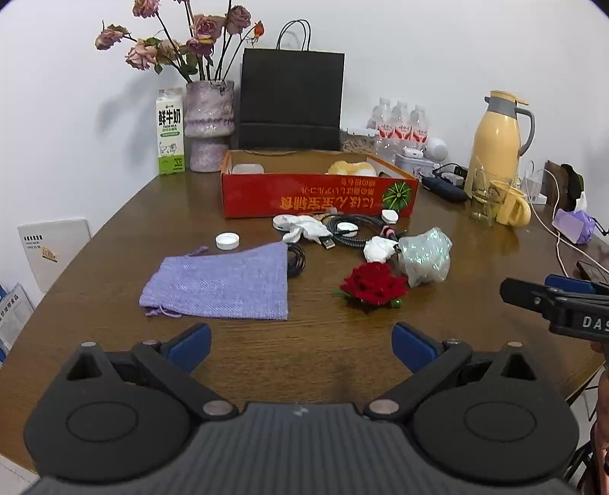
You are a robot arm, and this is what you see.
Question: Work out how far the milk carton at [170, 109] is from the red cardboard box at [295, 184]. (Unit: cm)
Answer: 45.9 centimetres.

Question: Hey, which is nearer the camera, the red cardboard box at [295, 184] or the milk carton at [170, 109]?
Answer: The red cardboard box.

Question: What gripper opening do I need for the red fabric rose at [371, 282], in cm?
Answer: 5.0 centimetres.

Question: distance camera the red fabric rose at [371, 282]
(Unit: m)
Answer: 0.256 metres.

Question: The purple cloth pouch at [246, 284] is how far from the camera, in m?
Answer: 0.267 metres.

